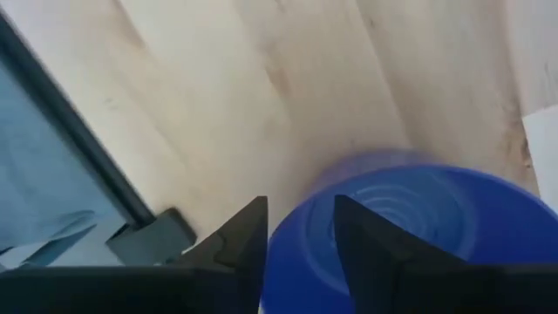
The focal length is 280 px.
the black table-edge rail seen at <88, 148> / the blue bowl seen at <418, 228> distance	19.3 cm.
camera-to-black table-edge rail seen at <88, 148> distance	16.5 cm.
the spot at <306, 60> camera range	13.3 cm.
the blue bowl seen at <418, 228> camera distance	15.4 cm.
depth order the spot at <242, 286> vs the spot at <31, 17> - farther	The spot at <31, 17>.
